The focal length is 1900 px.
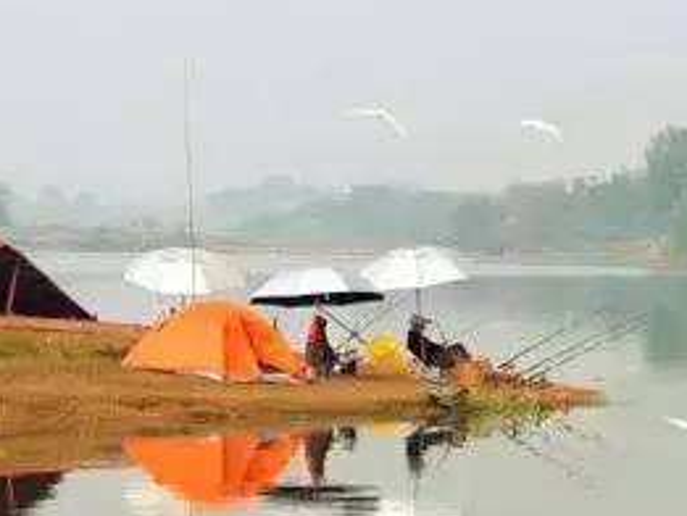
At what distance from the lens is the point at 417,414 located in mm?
41026

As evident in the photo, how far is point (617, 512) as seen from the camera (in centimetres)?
2983

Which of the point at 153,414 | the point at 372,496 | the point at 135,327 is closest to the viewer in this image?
the point at 372,496

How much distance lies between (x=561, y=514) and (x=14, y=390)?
11.9 meters

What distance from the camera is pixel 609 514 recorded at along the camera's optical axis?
29538mm

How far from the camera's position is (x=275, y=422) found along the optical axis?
38.0 metres

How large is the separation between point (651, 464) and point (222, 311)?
10.0m

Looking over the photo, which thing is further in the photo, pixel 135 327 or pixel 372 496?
pixel 135 327

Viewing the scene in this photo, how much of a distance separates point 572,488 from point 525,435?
807 centimetres

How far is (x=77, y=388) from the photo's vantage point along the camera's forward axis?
37640mm

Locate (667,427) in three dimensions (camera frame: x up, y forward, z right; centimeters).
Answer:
(-382, 4309, 728)

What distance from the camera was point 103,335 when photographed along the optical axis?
139 ft

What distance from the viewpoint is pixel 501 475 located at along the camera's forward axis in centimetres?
3393

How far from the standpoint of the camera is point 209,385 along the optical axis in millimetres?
39506

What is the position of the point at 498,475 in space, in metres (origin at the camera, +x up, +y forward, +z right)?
(-3.85, 33.87, 2.75)

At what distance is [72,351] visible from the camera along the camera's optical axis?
40.8m

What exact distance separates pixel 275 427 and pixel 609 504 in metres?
9.01

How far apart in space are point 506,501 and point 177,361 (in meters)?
11.8

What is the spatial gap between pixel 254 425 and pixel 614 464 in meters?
7.09

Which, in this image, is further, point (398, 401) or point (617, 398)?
point (617, 398)

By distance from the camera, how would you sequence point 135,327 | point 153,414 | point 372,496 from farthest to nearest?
1. point 135,327
2. point 153,414
3. point 372,496

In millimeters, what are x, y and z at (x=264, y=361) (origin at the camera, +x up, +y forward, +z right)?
(-2299, 42045, -1747)
